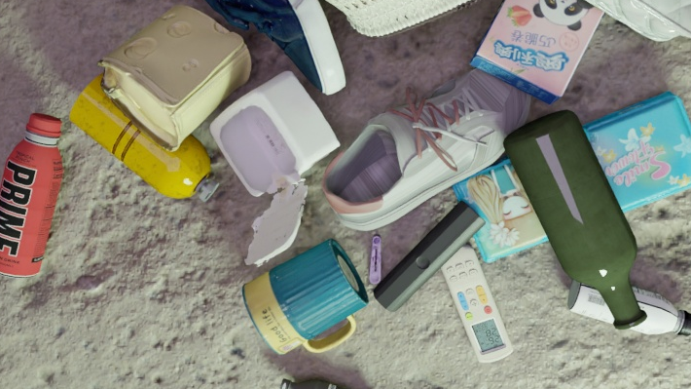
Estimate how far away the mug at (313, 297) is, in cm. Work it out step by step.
Edges: (257, 330), (360, 277)
True span ≈ 12.1 cm
Span in the image = sqrt((360 - 257)^2 + (330 - 277)^2) = 116 px
Focal length ≈ 890 px
Distance = focal length * true span / span in the image = 890 * 12.1 / 116 = 92.8 cm
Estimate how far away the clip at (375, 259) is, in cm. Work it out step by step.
Edges: (375, 234), (375, 285)
True span ≈ 5.3 cm
Span in the image = 285 - 234 = 51 px
Distance = focal length * true span / span in the image = 890 * 5.3 / 51 = 92.5 cm
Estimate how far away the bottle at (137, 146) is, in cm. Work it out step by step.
Edges: (76, 99), (215, 191)
True span ≈ 17.5 cm
Span in the image = sqrt((215 - 76)^2 + (191 - 99)^2) = 167 px
Distance = focal length * true span / span in the image = 890 * 17.5 / 167 = 93.3 cm
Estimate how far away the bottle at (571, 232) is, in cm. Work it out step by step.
Edges: (535, 120), (633, 325)
True span ≈ 21.1 cm
Span in the image = sqrt((633 - 535)^2 + (325 - 120)^2) = 227 px
Distance = focal length * true span / span in the image = 890 * 21.1 / 227 = 82.7 cm
